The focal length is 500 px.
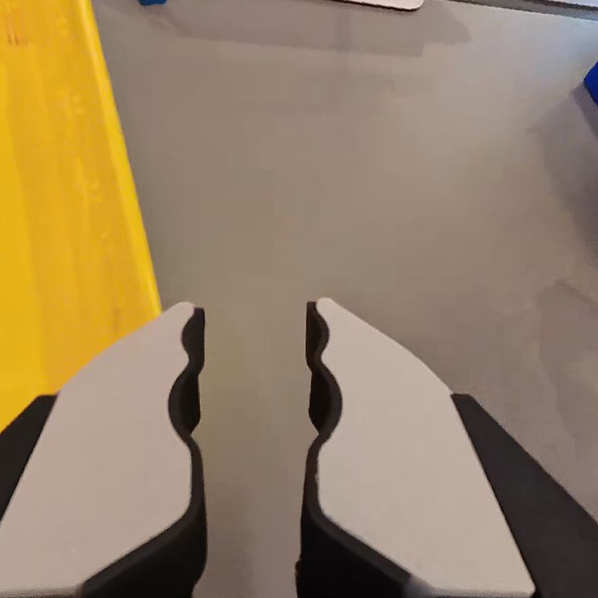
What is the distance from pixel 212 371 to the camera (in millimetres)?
257

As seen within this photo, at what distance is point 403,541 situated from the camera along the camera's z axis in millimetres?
66

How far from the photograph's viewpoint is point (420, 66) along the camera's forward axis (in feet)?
1.515

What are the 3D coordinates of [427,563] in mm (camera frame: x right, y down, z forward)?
(16, 35, 63)

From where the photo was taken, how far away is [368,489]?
0.074 meters

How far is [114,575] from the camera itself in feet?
0.193

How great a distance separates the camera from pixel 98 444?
78mm

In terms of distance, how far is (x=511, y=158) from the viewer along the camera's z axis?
442 millimetres

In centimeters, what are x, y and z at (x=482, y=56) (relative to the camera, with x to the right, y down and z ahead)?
(16.4, -21.6, 50.4)

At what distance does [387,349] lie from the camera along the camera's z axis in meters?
0.107

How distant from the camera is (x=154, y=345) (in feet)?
0.343
